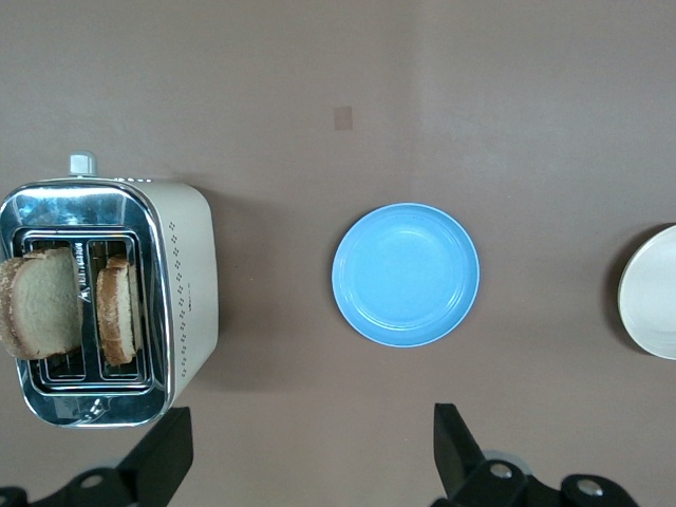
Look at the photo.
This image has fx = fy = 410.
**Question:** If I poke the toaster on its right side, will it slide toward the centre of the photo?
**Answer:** No.

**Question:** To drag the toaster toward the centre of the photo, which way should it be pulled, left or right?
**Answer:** Right.

